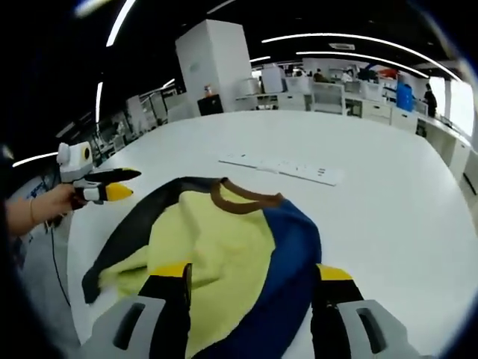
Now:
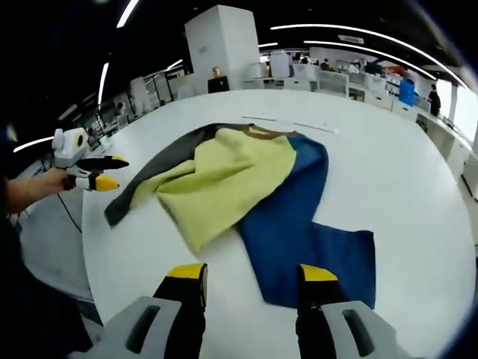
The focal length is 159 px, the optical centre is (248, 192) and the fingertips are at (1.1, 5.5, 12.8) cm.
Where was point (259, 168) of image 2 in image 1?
[225, 285]
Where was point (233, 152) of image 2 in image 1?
[192, 243]
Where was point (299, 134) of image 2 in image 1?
[284, 203]
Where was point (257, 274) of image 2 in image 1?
out of view
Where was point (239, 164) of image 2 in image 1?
[199, 275]
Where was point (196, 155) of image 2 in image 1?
[151, 239]
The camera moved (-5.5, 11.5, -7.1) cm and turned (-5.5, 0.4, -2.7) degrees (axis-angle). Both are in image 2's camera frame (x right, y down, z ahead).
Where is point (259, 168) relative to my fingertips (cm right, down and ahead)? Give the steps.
Match in image 1: (225, 285)
Lens distortion: too large to triangulate
Depth ≈ 21.8 cm
Right of the camera = (x − centre x) × depth / focal length = (259 − 248) × 21.8 / 159 = 1.5 cm
Down from the camera = (y − centre y) × depth / focal length = (168 − 192) × 21.8 / 159 = -3.3 cm
From the fingertips = (right, down, depth) − fingertips = (1.5, -3.3, 21.8) − (1.1, 5.5, 12.8) = (0.4, -8.8, 9.0) cm
Between the fingers? no
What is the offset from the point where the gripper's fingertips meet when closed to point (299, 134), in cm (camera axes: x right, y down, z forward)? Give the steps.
Match in image 1: (284, 203)
Lens distortion: too large to triangulate
Depth ≈ 29.3 cm
Right of the camera ≈ 10.4 cm
Down from the camera ≈ -11.6 cm
From the fingertips = (right, down, depth) − fingertips = (10.4, -11.6, 29.3) − (1.1, 5.5, 12.8) = (9.3, -17.1, 16.5) cm
Between the fingers? no
